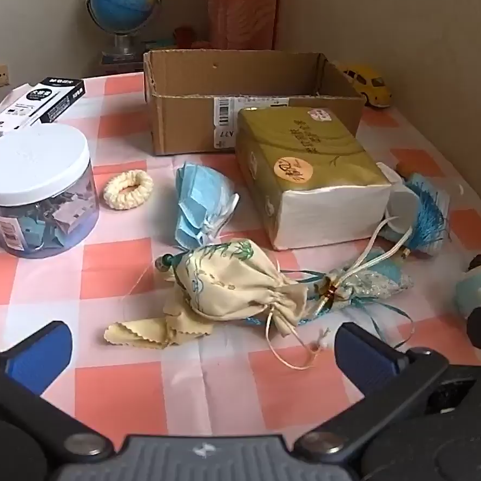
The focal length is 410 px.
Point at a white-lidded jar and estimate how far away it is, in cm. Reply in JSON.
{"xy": [32, 180], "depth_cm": 27.2}
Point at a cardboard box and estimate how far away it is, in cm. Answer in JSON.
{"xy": [195, 111], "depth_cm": 37.6}
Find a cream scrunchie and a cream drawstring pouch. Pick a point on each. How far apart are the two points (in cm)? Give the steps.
Cream scrunchie: pixel (119, 199), depth ≈ 34.6 cm
Cream drawstring pouch: pixel (230, 280), depth ≈ 24.4 cm
Difference across the image ≈ 10.6 cm
Depth difference = 34.6 − 24.4 = 10.2 cm
Straight-line distance = √(difference across the image² + depth difference²) = √(10.6² + 10.2²) = 14.7 cm
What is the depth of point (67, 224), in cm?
30.6
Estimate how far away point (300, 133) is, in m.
0.335
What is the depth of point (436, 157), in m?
0.435
